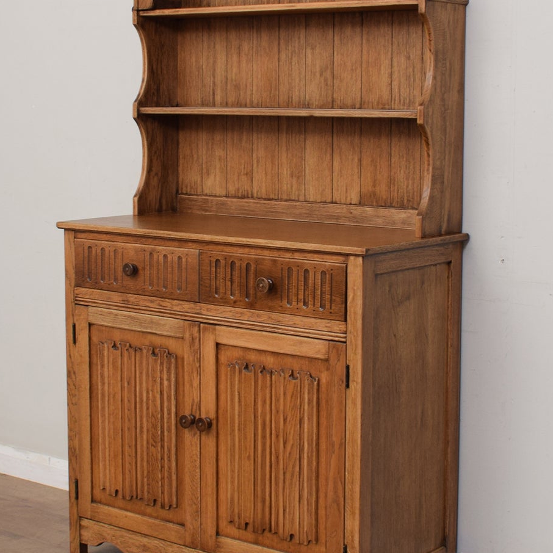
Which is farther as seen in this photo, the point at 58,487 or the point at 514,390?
the point at 58,487

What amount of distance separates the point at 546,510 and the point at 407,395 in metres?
0.55

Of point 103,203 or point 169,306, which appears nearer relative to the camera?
point 169,306

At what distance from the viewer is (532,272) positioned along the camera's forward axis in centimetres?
311

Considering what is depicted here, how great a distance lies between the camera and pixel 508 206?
314cm

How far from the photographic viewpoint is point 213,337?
3.11 m

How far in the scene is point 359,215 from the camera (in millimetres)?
3362

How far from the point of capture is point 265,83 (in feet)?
11.5

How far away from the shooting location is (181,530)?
10.7 feet

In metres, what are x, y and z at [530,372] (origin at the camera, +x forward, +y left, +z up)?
(3.14, -0.73, -0.28)

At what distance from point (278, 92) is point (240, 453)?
1.17m

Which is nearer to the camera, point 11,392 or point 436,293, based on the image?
point 436,293

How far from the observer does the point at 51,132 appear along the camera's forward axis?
4126 millimetres

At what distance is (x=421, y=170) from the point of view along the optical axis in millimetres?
3226

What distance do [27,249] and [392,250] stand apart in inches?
74.9

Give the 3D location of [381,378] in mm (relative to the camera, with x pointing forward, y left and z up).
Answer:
(2914, -279, -273)

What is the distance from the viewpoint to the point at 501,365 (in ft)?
10.5

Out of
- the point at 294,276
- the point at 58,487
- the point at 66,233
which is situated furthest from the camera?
the point at 58,487

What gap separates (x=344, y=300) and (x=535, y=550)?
99 cm

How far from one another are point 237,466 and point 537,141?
4.10 feet

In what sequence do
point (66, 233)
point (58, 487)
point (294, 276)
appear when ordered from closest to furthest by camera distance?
point (294, 276), point (66, 233), point (58, 487)

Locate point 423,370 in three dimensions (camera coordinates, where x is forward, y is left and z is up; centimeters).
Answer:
(309, -42, -26)

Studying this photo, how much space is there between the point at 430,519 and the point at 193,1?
72.6 inches
